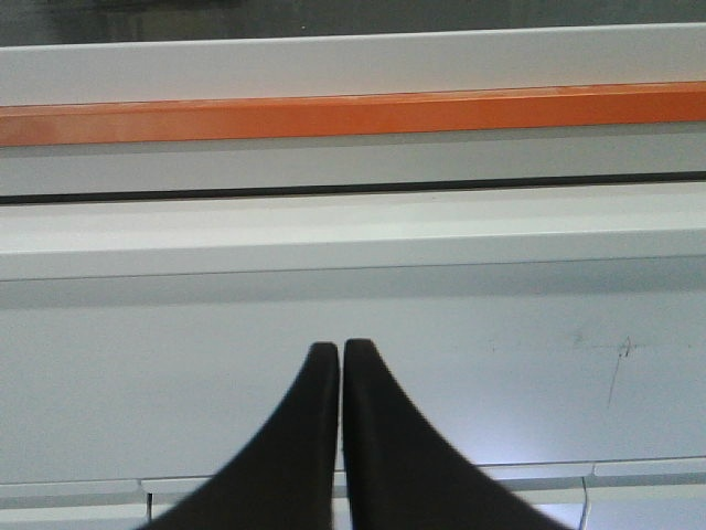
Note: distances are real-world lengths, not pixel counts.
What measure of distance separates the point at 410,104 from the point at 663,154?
7.18 inches

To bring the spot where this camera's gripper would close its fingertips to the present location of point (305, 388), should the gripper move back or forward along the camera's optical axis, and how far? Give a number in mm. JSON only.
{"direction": "back", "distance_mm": 27}

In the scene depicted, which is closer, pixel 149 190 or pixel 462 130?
pixel 462 130

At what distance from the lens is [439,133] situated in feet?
1.185

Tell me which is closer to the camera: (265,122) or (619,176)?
(265,122)

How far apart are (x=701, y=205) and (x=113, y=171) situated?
1.293 feet

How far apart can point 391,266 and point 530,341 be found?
121 millimetres

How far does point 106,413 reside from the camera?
15.77 inches

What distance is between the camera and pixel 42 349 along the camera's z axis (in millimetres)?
373

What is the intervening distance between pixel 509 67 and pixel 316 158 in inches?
5.47

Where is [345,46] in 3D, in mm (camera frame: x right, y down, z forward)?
(4, -123, 347)

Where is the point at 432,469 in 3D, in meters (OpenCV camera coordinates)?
(0.012, 0.030, 0.070)

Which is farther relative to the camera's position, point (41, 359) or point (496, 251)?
point (41, 359)

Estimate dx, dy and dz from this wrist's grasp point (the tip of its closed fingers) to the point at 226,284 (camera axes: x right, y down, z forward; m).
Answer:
(-0.074, -0.001, 0.233)

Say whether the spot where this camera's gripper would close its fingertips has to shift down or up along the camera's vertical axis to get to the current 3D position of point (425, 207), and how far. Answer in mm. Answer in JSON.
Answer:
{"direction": "up", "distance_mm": 52}

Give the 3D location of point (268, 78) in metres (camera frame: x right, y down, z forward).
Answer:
(-0.047, -0.105, 0.356)

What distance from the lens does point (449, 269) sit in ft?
1.162

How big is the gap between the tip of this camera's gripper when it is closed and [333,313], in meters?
0.248

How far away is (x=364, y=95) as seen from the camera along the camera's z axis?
0.361 metres

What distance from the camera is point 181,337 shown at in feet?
1.220

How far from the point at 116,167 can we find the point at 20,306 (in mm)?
110

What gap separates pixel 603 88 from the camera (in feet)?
1.156

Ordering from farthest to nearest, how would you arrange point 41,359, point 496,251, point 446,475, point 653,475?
point 653,475
point 41,359
point 496,251
point 446,475

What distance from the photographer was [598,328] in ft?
1.245

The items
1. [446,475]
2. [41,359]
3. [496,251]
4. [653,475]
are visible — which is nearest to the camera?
[446,475]

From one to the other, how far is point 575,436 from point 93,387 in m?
0.363

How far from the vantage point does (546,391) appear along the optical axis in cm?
40.3
